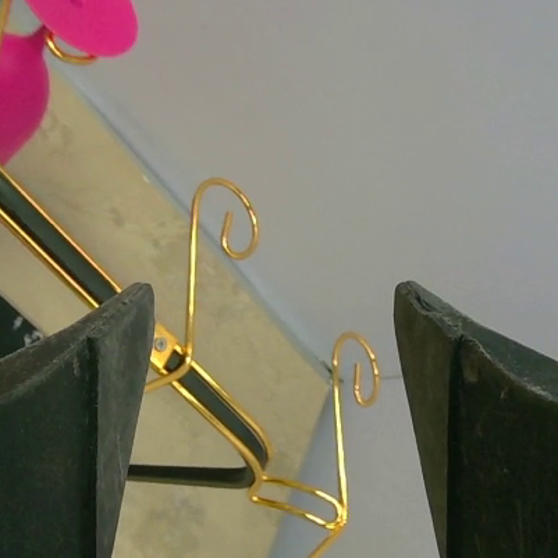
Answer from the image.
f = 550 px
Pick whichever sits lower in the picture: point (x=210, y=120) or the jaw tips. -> The jaw tips are lower in the picture.
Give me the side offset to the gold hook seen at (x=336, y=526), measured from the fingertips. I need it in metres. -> 0.038m to the right or so.
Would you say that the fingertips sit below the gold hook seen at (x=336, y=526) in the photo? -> No.
